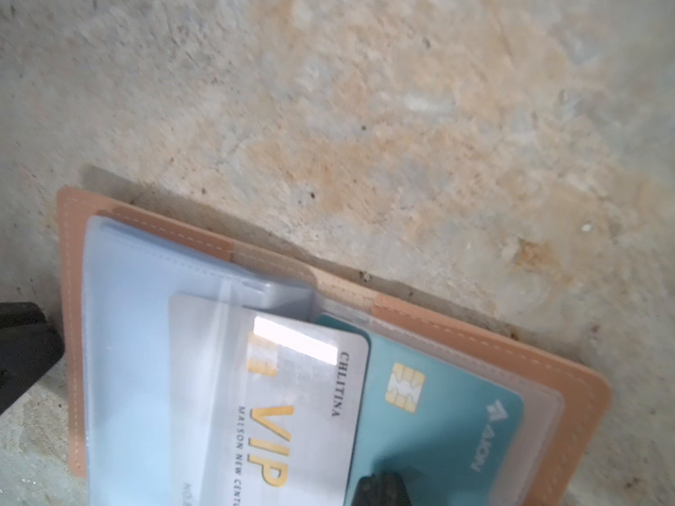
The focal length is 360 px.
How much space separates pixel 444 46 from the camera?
0.085 metres

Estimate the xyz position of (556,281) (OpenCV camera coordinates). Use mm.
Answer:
(54, 7, 81)

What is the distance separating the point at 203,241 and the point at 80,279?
5.4 centimetres

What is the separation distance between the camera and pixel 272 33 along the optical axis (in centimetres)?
10.1

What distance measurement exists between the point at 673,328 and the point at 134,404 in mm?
156

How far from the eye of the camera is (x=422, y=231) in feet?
0.301

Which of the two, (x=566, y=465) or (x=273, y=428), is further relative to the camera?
(x=273, y=428)

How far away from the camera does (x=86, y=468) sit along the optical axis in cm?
15.5

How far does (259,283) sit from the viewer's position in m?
0.101

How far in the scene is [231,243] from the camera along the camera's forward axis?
4.31 inches

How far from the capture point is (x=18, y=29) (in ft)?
0.439

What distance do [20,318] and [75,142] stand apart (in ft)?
0.207

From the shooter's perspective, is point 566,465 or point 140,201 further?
point 140,201

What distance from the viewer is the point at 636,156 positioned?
72mm

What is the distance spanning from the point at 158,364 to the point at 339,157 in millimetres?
81

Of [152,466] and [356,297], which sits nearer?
[356,297]

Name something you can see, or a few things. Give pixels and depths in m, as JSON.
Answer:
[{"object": "pale grey VIP credit card", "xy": [295, 434], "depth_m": 0.101}, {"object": "holder", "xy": [572, 399], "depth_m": 0.076}, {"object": "teal card", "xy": [439, 434], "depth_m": 0.085}]

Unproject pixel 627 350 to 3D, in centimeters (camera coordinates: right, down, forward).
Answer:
(7.0, 2.2, 7.6)
